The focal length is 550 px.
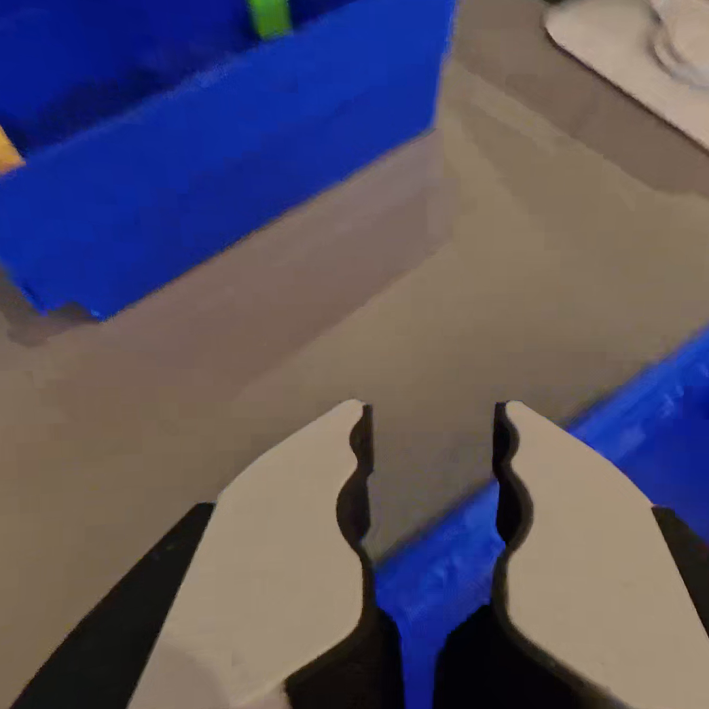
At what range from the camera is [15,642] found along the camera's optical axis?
9.71 inches

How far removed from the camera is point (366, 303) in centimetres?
34.0

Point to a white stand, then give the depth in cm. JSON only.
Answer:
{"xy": [703, 102], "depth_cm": 42.0}

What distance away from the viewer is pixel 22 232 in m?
0.277

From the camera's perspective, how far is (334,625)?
69 millimetres

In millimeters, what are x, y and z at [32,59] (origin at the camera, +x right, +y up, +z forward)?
(-203, 185, 434)

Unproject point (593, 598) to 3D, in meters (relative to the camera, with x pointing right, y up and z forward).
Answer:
(0.034, -0.034, 0.068)

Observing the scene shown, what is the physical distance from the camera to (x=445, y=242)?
1.189 feet

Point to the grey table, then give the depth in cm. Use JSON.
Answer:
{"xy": [220, 381], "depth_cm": 31.6}

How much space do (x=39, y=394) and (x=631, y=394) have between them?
29.6 cm

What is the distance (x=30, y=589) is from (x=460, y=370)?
234 millimetres

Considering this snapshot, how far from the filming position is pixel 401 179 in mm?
397

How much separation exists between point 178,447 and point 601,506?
248 millimetres

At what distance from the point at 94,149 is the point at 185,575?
23.8 cm

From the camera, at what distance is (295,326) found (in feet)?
1.092

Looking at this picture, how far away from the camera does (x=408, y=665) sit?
22.0cm
